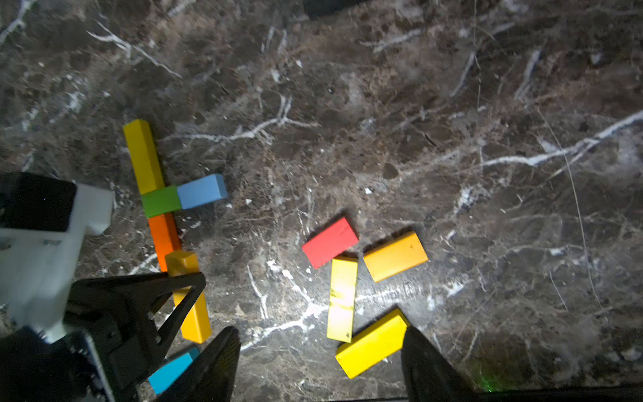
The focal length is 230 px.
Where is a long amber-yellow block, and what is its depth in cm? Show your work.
Position in the image: (345, 265)
Opposite edges: (339, 340), (345, 256)
Size in the image = sqrt((345 - 339)**2 + (340 - 256)**2) = 84 px
Physical size ~ 9.2 cm
Depth = focal length * physical size / size in the image = 230 * 9.2 / 84 = 25.2 cm
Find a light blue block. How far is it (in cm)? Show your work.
Position in the image: (202, 191)
Opposite edges: (198, 179), (205, 203)
Size in the image = sqrt((205 - 198)**2 + (203 - 179)**2) = 25 px
Physical size ~ 3.0 cm
Depth = focal length * physical size / size in the image = 230 * 3.0 / 25 = 27.6 cm
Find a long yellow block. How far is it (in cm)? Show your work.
Position in the image: (378, 341)
Opposite edges: (341, 367), (408, 322)
Size in the image = sqrt((408 - 341)**2 + (367 - 322)**2) = 81 px
Physical size ~ 9.2 cm
Depth = focal length * physical size / size in the image = 230 * 9.2 / 81 = 26.1 cm
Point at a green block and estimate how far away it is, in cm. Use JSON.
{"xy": [161, 201], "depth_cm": 29.8}
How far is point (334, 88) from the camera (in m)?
0.252
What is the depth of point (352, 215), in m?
0.260
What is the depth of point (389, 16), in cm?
23.3
